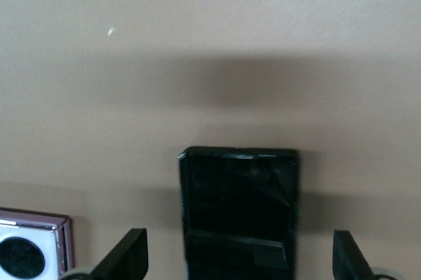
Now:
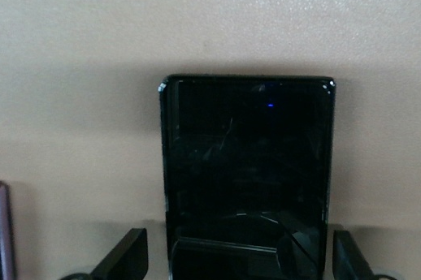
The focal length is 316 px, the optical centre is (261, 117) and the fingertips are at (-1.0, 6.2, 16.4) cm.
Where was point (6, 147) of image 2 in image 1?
[70, 193]
